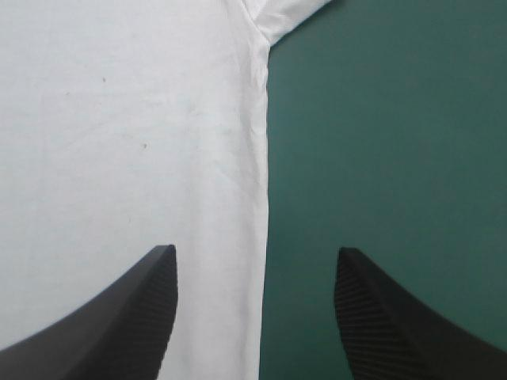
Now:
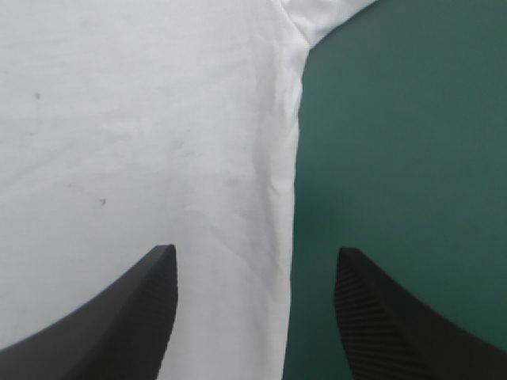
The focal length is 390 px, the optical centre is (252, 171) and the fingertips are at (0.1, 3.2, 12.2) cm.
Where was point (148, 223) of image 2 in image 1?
[174, 159]
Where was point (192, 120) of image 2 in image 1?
[200, 93]
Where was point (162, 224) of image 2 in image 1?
[182, 159]
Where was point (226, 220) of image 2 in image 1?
[224, 156]
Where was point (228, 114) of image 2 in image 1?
[223, 88]
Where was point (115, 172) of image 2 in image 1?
[152, 127]
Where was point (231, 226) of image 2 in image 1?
[227, 160]
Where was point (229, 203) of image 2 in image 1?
[226, 145]
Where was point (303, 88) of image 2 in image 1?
[268, 69]
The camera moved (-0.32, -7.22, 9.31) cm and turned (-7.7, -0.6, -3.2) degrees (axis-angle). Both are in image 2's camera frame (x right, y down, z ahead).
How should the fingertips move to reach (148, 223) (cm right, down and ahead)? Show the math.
In image 1: (174, 159)
Lens distortion: small
Corrected for the turn = (174, 159) rotated by (7.7, 0.6, 3.2) degrees = (179, 102)
Shift in y = 102 - 223 = -121 px
Pixels from centre = 102 - 171 = -69 px
Depth = (focal length × move down - pixels from centre × move ahead) / shift = (390 × (-7.22) - (-69) × 9.31) / (-121) = (-2815.8 - (-642.39)) / (-121) = -2173.41 / (-121) = 18.0 cm
Right of the camera = (x - centre x) × depth / focal length = (148 - 252) × 18.0 / 390 = -4.8 cm
Down from the camera = (y - centre y) × depth / focal length = (223 - 171) × 18.0 / 390 = 2.4 cm
Offset = (right, down, depth) - fingertips = (-4.8, 2.4, 18.0) - (0.1, 3.2, 12.2) = (-4.9, -0.8, 5.8) cm
Between the fingers? no
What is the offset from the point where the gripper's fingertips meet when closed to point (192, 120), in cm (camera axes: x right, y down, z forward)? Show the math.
In image 1: (200, 93)
Lens distortion: small
Corrected for the turn = (200, 93) rotated by (7.7, 0.6, 3.2) degrees = (208, 34)
Shift in y = 34 - 120 = -86 px
Pixels from centre = 34 - 171 = -137 px
Depth = (focal length × move down - pixels from centre × move ahead) / shift = (390 × (-7.22) - (-137) × 9.31) / (-86) = (-2815.8 - (-1275.47)) / (-86) = -1540.33 / (-86) = 17.9 cm
Right of the camera = (x - centre x) × depth / focal length = (192 - 252) × 17.9 / 390 = -2.8 cm
Down from the camera = (y - centre y) × depth / focal length = (120 - 171) × 17.9 / 390 = -2.3 cm
Offset = (right, down, depth) - fingertips = (-2.8, -2.3, 17.9) - (0.1, 3.2, 12.2) = (-2.9, -5.5, 5.7) cm
Between the fingers? no
